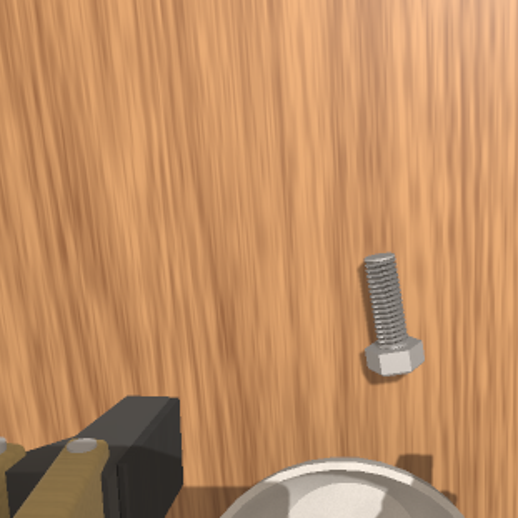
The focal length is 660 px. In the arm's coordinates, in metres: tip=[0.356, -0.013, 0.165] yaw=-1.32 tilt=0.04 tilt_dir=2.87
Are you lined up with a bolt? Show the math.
Bolt: at (390, 322)
Where the gripper would land: (374, 302)
Offset right in the image ≈ 0.006 m
Offset up in the image ≈ -0.004 m
Image right, in the arm's axes = (cos(yaw), sin(yaw)) = (cos(-1.32), sin(-1.32)) = (0.248, -0.969)
Image up, in the arm's axes = (-sin(yaw), cos(yaw)) = (0.969, 0.248)
Move = offset right × image right + offset up × image up = 0.006 × (0.248, -0.969) + (-0.004) × (0.969, 0.248) = (-0.002, -0.007) m
New position = tip + move = (0.356, -0.013) + (-0.002, -0.007) = (0.354, -0.020) m
Length of the move = √((-0.002)² + (-0.007)²) = 0.007 m
Lined up (within 0.02 m)? 0.007 < 0.02, so yes
